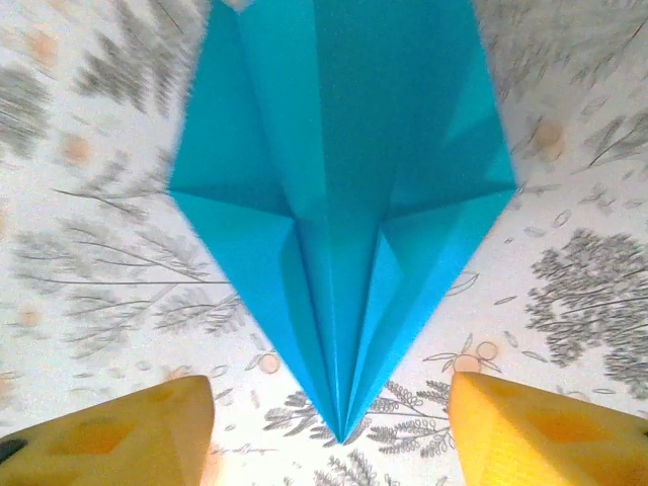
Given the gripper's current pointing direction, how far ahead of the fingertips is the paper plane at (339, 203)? About 0.082 metres.
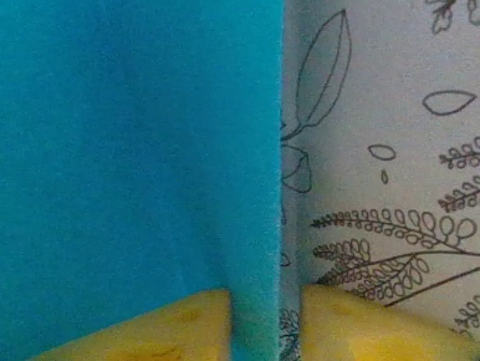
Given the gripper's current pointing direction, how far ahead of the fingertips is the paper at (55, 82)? About 0.020 metres.
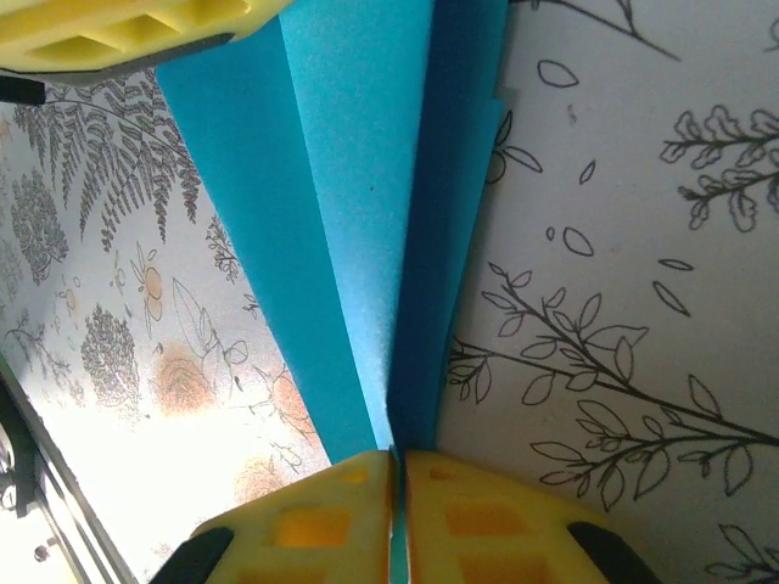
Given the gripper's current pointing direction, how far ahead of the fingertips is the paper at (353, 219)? About 0.010 metres.
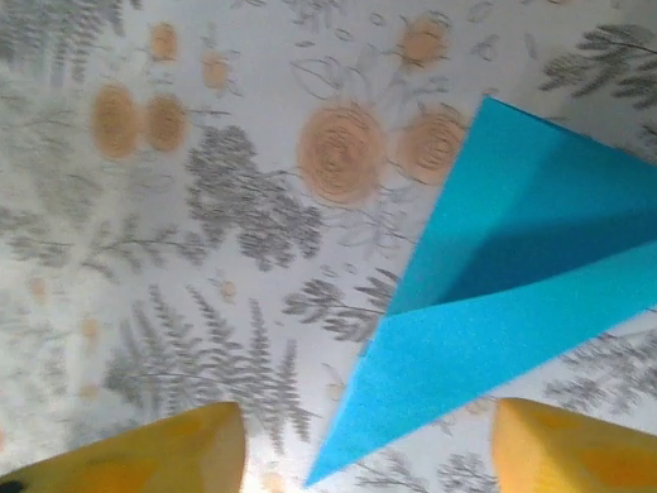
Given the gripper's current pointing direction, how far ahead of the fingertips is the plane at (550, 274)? About 0.057 metres.
